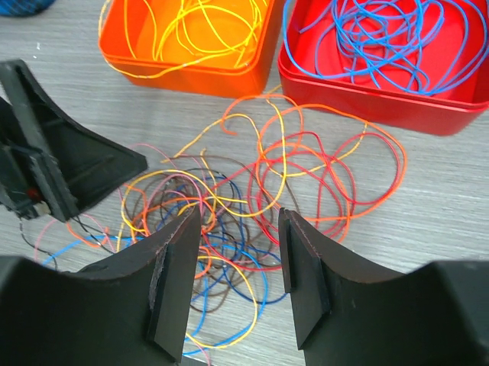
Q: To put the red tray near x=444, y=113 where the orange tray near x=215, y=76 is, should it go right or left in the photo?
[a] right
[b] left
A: b
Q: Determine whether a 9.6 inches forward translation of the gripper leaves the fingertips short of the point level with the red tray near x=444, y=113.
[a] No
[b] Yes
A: a
